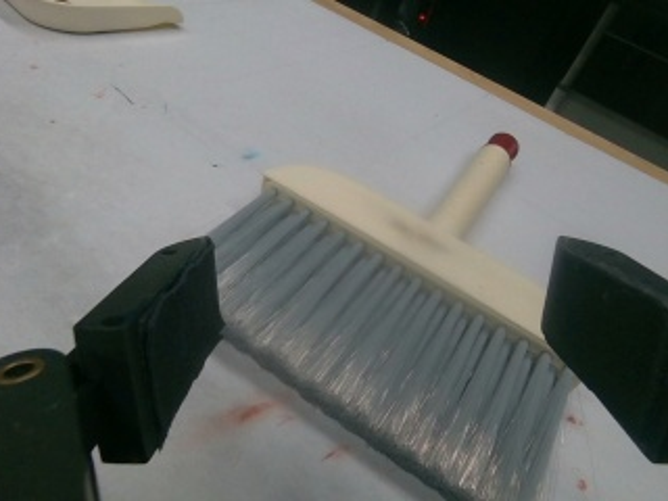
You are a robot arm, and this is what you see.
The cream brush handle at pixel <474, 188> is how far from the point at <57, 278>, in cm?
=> 20.5 centimeters
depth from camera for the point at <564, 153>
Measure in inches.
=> 14.3 inches
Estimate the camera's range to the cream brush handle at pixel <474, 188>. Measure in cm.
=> 25.4 centimeters
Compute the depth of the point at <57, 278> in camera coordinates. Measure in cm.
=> 16.9 centimeters
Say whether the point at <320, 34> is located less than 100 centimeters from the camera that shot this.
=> yes
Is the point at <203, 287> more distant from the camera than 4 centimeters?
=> yes
